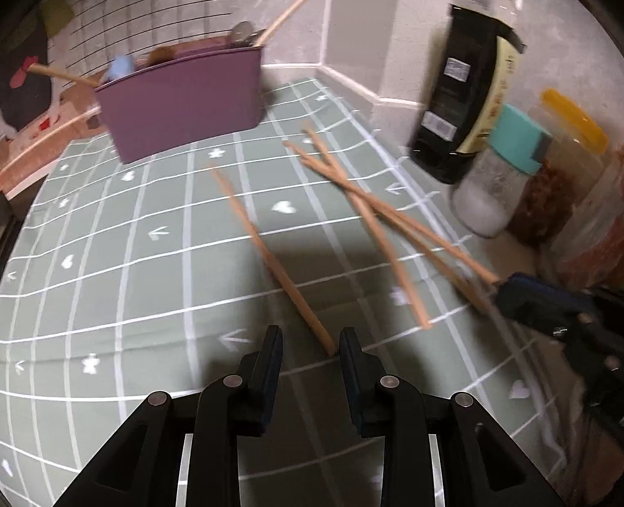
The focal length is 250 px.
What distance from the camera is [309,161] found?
8.98 inches

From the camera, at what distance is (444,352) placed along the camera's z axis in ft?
0.411

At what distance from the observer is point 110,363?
10.1cm

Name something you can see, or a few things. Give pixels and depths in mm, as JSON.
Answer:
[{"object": "lone chopstick", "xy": [267, 253], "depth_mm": 161}]

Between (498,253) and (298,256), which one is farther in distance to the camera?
(498,253)

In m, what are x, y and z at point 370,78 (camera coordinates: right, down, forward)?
(0.070, -0.209, 0.241)

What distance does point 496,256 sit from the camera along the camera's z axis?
18.4 centimetres

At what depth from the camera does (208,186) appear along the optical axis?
0.652ft

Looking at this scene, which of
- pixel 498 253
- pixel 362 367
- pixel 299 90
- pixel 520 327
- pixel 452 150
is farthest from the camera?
pixel 299 90

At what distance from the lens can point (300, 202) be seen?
19.4 cm

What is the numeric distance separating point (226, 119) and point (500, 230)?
0.309 meters

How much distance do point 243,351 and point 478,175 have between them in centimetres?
21.9

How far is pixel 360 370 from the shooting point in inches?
3.31

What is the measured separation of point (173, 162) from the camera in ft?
0.725

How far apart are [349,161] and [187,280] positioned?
0.596ft

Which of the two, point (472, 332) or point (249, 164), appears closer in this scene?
point (472, 332)

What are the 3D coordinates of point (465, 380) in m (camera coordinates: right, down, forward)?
(0.090, 0.073, 0.114)

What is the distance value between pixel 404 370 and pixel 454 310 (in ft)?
0.177
